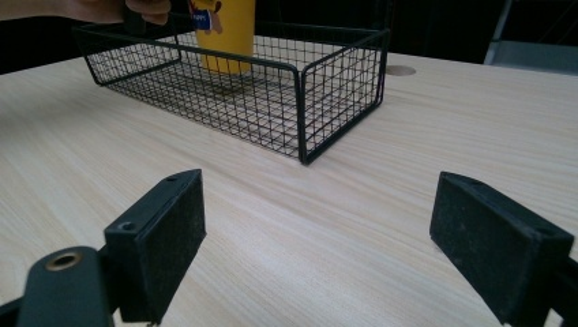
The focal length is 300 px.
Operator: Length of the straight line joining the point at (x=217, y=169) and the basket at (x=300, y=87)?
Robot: Close to 9.4 centimetres.
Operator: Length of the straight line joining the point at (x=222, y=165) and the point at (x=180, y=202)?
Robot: Close to 16.9 centimetres.
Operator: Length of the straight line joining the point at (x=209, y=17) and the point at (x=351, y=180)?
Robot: Close to 21.7 centimetres.
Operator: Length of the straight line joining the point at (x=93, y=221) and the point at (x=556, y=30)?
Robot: Close to 221.7 centimetres.
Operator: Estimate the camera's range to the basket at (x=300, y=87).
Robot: 20.0 centimetres, roughly.
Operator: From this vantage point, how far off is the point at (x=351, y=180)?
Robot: 21.8 centimetres, roughly.
